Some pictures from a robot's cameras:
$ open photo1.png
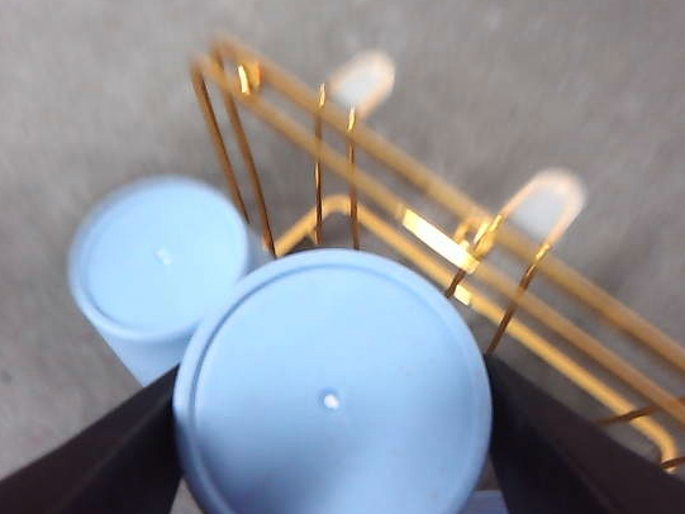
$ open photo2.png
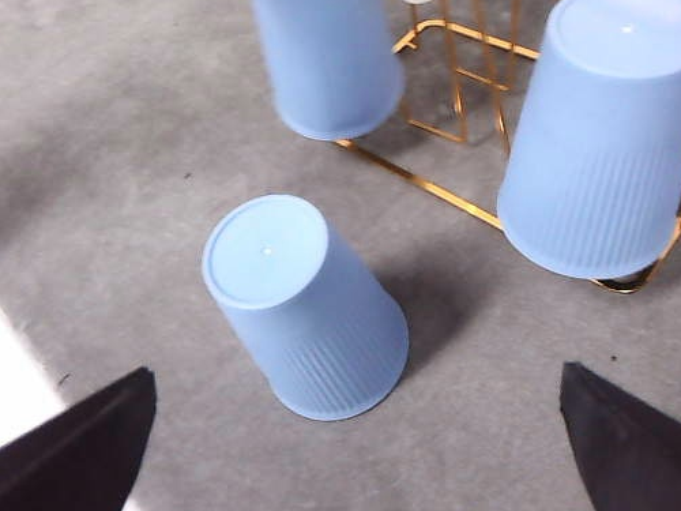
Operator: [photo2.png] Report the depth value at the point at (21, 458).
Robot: 0.089 m.
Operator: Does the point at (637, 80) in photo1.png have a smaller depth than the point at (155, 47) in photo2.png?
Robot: Yes.
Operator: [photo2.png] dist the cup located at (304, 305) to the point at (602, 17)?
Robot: 0.154 m.
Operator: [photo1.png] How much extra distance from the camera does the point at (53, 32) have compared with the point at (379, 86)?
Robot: 0.219 m.
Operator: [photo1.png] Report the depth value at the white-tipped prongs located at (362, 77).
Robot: 0.218 m.
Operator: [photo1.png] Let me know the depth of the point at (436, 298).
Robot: 0.105 m.
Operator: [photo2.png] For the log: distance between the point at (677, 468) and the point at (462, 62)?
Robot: 0.384 m.
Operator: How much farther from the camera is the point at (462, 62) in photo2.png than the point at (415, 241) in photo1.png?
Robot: 0.085 m.
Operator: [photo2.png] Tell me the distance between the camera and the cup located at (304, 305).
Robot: 0.247 m.
